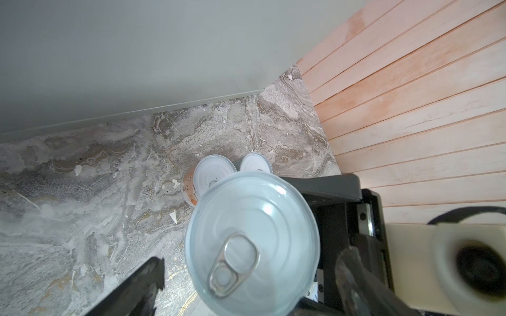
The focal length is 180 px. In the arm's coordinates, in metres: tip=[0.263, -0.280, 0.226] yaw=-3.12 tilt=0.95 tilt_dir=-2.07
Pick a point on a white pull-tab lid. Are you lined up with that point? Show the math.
White pull-tab lid: at (252, 244)
Spot straight below the gripper: (246, 265)
Gap right in the picture ≈ 0.004 m
Gap up in the picture ≈ 0.010 m
Picture right, in the arm's axes = (cos(yaw), sin(yaw)) = (cos(-3.12), sin(-3.12)) = (-1.000, -0.022)
Picture up, in the arm's axes = (-sin(yaw), cos(yaw)) = (0.022, -1.000)
Move = gap right * picture right + gap up * picture up = 0.004 * (-1.000, -0.022) + 0.010 * (0.022, -1.000) = (-0.004, -0.010) m
New position = tip + move = (0.263, -0.280) + (-0.004, -0.010) = (0.259, -0.290) m
Distance to move = sqrt((-0.004)^2 + (-0.010)^2) = 0.011 m
Lined up (within 0.02 m)? 0.011 < 0.02, so yes
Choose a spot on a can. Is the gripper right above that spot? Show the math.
Can: at (253, 161)
Spot straight below the gripper: (246, 265)
Gap right in the picture ≈ 0.124 m
Gap up in the picture ≈ 0.119 m
Picture right, in the arm's axes = (cos(yaw), sin(yaw)) = (cos(-3.12), sin(-3.12)) = (-1.000, -0.022)
Picture up, in the arm's axes = (-sin(yaw), cos(yaw)) = (0.022, -1.000)
Move = gap right * picture right + gap up * picture up = 0.124 * (-1.000, -0.022) + 0.119 * (0.022, -1.000) = (-0.121, -0.122) m
New position = tip + move = (0.263, -0.280) + (-0.121, -0.122) = (0.142, -0.402) m
Distance to move = sqrt((-0.121)^2 + (-0.122)^2) = 0.172 m
Lined up (within 0.02 m)? 0.172 >= 0.02, so no
